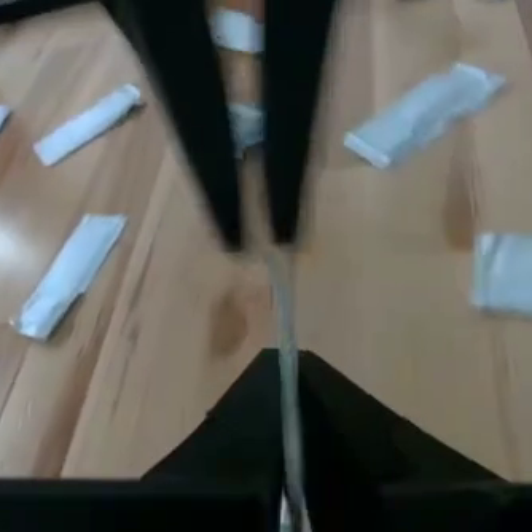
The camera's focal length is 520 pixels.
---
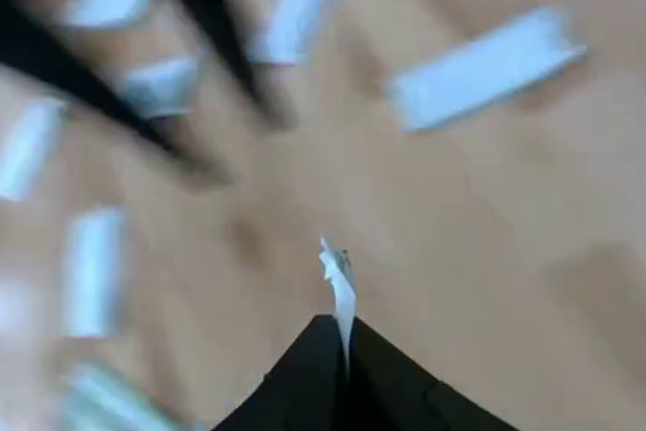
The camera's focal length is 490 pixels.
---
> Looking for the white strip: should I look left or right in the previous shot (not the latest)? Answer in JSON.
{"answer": "left"}
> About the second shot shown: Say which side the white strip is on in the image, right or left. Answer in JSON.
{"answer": "right"}
